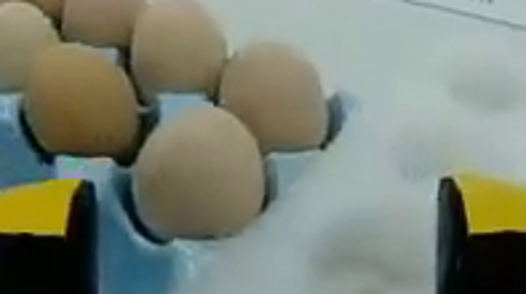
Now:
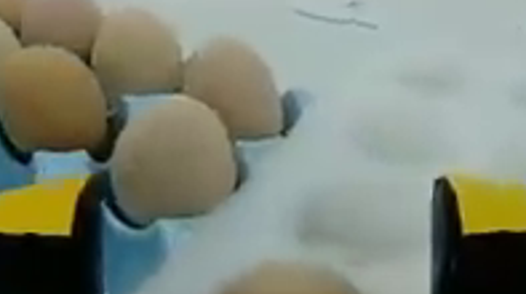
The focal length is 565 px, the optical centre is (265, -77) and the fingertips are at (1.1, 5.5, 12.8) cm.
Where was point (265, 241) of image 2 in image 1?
[285, 274]
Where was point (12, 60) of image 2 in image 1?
[43, 56]
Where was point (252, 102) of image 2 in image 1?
[293, 109]
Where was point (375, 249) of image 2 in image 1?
[400, 278]
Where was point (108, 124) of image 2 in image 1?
[140, 123]
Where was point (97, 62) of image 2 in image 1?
[135, 56]
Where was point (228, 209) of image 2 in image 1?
[253, 232]
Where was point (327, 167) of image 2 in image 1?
[363, 188]
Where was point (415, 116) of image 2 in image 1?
[467, 127]
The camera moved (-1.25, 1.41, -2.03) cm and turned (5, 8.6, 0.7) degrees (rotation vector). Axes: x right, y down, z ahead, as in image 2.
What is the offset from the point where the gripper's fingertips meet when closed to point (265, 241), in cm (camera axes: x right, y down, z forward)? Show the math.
In image 1: (285, 274)
Lens distortion: too large to triangulate
Estimated depth ≈ 13.7 cm
Right of the camera ≈ 0.0 cm
Down from the camera ≈ 8.7 cm
Offset = (right, down, depth) − fingertips = (0.0, 8.7, 13.7) − (1.1, 5.5, 12.8) = (-1.1, 3.2, 0.9) cm
Between the fingers? no
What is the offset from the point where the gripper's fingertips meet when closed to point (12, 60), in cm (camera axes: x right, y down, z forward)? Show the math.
In image 1: (43, 56)
Lens distortion: large, but it has little effect on this depth
With the camera's turn undone = (43, 56) rotated by (-5, -8.6, -0.7) degrees = (-67, 125)
Parallax in x = -67 − 12 = -79 px
Pixels from centre = -67 − 265 = -332 px
Depth = (focal length × move right − pixels from centre × move ahead) / parallax = (565 × (-1.25) − (-332) × (-2.03)) / (-79) = (-706.25 − 673.96) / (-79) = -1380.21 / (-79) = 17.5 cm
Right of the camera ≈ -8.6 cm
Down from the camera ≈ 4.6 cm
Offset = (right, down, depth) − fingertips = (-8.6, 4.6, 17.5) − (1.1, 5.5, 12.8) = (-9.7, -0.9, 4.7) cm
Between the fingers? no
